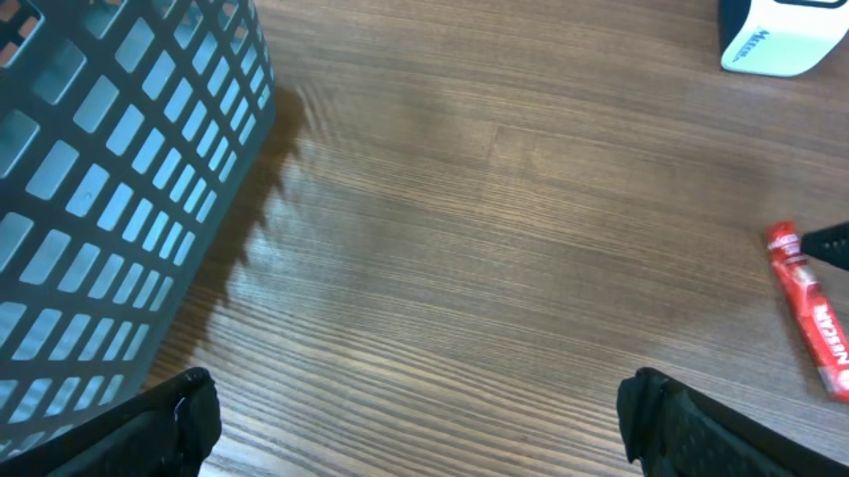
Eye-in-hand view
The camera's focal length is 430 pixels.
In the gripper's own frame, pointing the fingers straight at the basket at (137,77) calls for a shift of 148 mm left and 51 mm up.
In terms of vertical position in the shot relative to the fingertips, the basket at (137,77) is further up.
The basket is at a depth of 219 mm.
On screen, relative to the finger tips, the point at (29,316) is higher.
